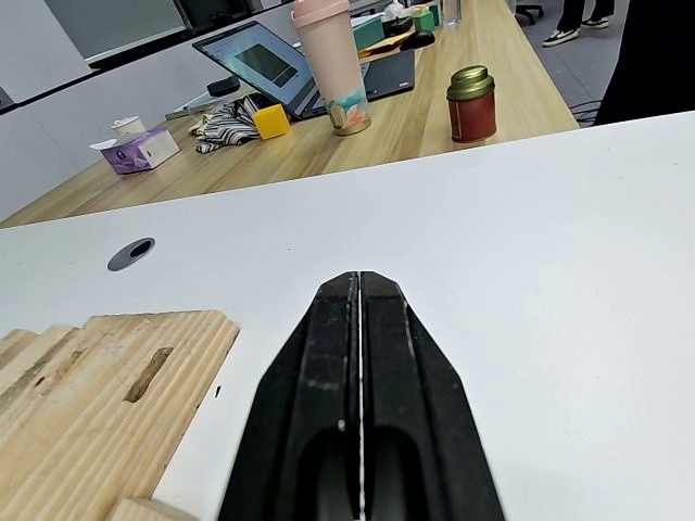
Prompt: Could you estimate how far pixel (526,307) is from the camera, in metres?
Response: 0.202 metres.

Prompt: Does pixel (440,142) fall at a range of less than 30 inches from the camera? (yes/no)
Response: Yes.

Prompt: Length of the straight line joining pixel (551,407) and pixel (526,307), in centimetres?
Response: 6.2 centimetres.

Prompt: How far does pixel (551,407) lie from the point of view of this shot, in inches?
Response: 6.2 inches.

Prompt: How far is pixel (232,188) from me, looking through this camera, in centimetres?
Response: 51.7 centimetres.

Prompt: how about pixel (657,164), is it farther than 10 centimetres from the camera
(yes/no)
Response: Yes.

